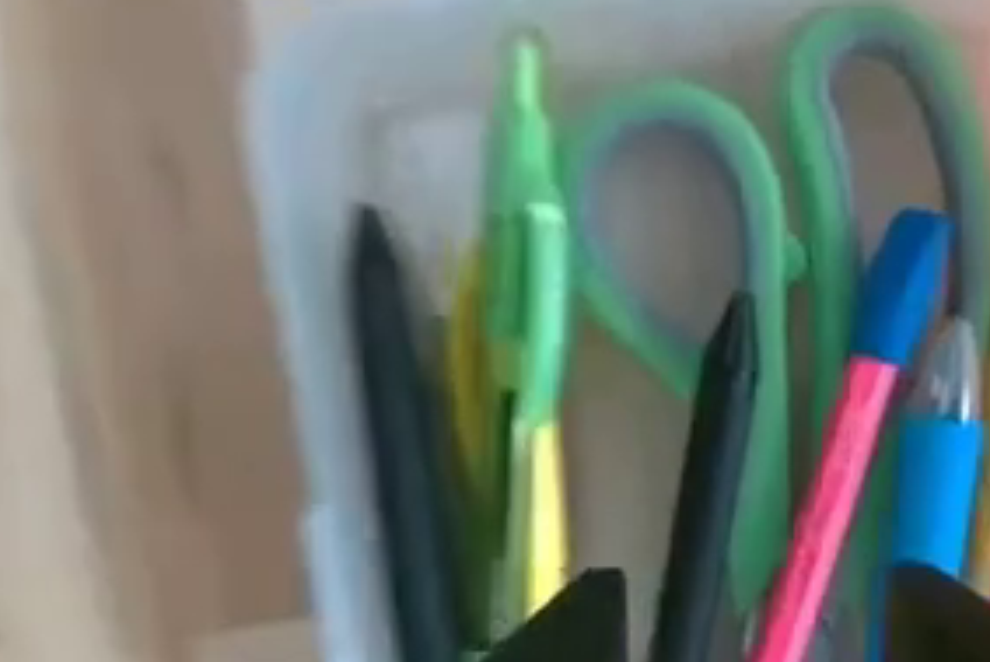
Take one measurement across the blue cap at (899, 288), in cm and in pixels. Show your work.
Real size ~ 2.4 cm
Opposite edges: (882, 358), (918, 212)
Size in pixels = sqrt((918 - 882)**2 + (358 - 212)**2) = 150 px
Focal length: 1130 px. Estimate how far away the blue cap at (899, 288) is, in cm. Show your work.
Depth = focal length * real size / size in pixels = 1130 * 2.4 / 150 = 18.1 cm
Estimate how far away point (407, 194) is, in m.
0.189
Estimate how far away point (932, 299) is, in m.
0.182
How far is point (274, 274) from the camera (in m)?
0.196
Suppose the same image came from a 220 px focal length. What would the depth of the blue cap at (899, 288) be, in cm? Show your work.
Depth = focal length * real size / size in pixels = 220 * 2.4 / 150 = 3.5 cm
